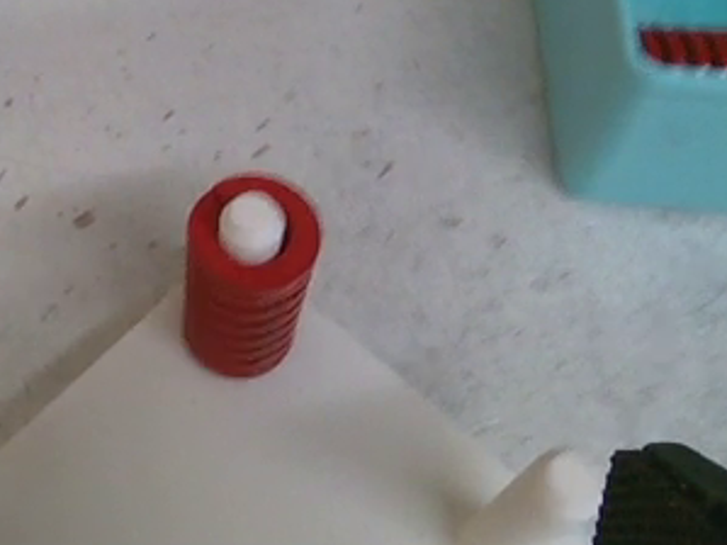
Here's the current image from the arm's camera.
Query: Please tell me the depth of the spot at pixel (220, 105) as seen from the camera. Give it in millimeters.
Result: 302 mm
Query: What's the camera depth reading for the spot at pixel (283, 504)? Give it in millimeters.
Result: 242 mm
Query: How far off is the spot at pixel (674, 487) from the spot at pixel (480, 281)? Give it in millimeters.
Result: 194 mm
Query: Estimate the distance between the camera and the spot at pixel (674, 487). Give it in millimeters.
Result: 95 mm
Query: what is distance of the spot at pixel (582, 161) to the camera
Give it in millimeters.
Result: 295 mm
